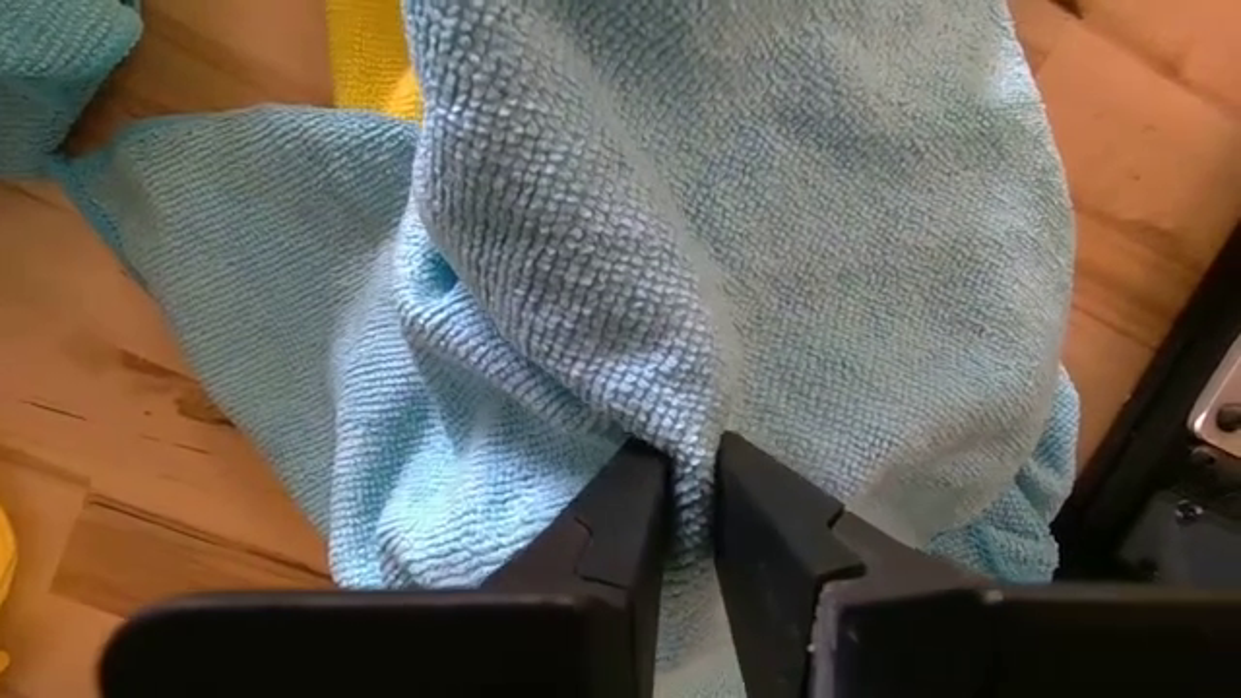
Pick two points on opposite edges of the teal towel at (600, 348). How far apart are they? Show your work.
Real size ≈ 23.0 cm
Edge pixels: (185, 348), (1059, 348)
Apparent size = 1059 − 185 = 874 px
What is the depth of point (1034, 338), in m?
0.143
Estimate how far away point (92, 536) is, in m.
0.202
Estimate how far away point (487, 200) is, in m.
0.097
